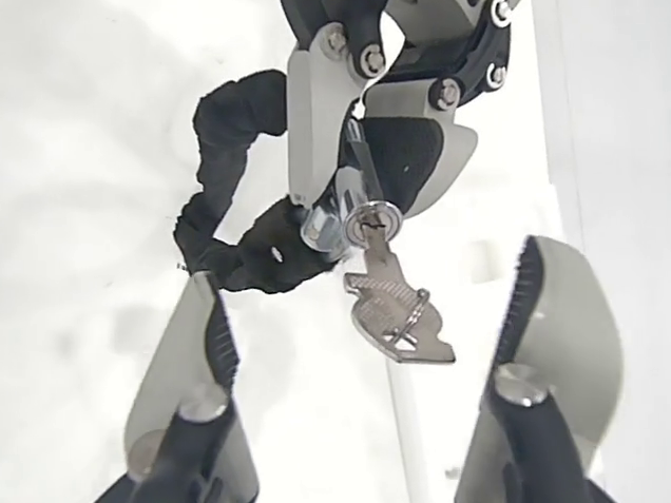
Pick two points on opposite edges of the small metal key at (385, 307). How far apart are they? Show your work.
True size: about 1.9 cm
Edge pixels: (357, 327), (414, 288)
Size in the image = sqrt((414 - 357)^2 + (327 - 288)^2) = 69 px
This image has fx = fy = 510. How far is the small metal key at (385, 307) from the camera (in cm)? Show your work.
Depth = focal length * true size / size in the image = 510 * 1.9 / 69 = 14.0 cm
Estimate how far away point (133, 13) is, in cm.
41.2
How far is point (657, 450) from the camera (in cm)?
144.0
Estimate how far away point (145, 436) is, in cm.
8.7
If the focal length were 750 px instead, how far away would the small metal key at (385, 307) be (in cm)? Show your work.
Depth = focal length * true size / size in the image = 750 * 1.9 / 69 = 20.7 cm
